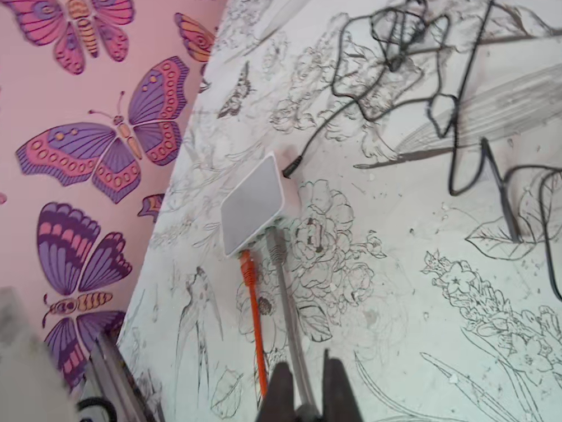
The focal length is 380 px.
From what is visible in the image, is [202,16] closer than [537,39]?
No

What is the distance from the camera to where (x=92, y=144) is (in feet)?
2.08

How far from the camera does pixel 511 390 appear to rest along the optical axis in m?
0.21

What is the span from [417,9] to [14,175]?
0.59 metres

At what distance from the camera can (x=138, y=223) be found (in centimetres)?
70.6

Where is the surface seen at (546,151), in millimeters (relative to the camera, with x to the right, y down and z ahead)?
(159, -33, 214)

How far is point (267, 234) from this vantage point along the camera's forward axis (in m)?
0.38

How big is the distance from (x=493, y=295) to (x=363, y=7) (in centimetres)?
28.4

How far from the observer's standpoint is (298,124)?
1.336ft

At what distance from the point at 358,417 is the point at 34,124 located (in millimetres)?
654

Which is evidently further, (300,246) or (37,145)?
(37,145)

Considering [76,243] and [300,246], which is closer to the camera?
[300,246]

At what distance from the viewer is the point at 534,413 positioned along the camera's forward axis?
0.657 ft

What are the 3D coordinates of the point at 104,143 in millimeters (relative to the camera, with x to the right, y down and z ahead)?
(-291, -108, 644)

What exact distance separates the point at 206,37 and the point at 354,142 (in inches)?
19.15

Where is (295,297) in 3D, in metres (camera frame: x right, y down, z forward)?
(0.014, 0.072, 0.356)

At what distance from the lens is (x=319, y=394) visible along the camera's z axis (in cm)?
31.2

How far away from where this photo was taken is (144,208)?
70.5 cm

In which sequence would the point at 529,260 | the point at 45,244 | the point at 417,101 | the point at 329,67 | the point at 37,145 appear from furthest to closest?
the point at 45,244, the point at 37,145, the point at 329,67, the point at 417,101, the point at 529,260

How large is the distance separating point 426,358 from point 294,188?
0.19 metres

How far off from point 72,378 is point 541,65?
30.95 inches

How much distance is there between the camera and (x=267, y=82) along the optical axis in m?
0.47

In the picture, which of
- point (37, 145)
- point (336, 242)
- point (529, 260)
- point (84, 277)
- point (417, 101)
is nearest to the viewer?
point (529, 260)
